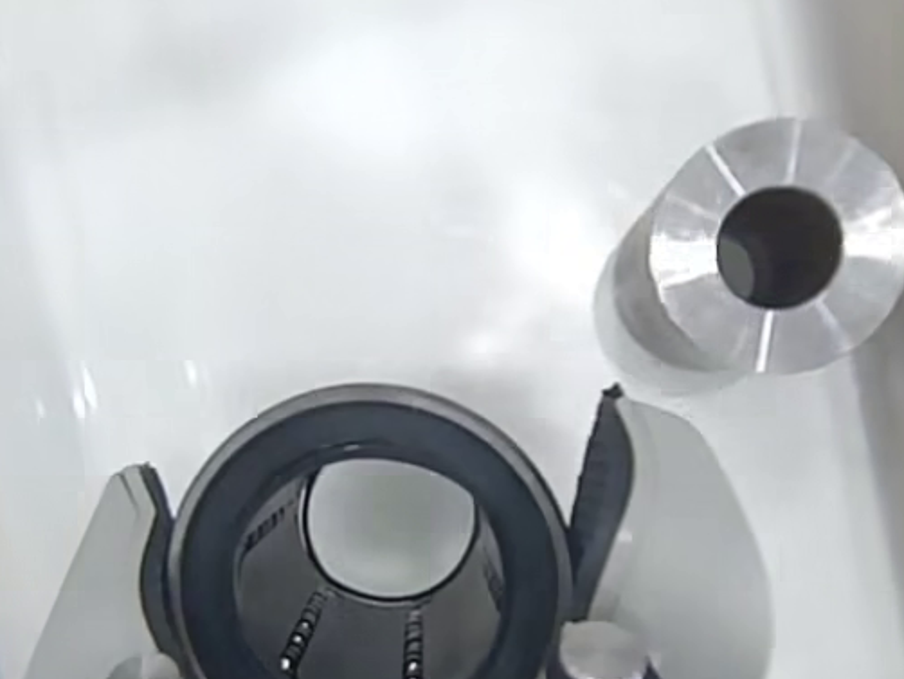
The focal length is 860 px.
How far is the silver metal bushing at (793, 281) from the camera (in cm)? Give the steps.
True size: about 3.8 cm
Edge pixels: (671, 179), (863, 340)
Size in the image = sqrt((863 - 671)^2 + (340 - 179)^2) = 251 px
Distance = focal length * true size / size in the image = 860 * 3.8 / 251 = 13.0 cm
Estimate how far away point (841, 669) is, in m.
0.183
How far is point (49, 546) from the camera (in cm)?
20.8
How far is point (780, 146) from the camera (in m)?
0.127
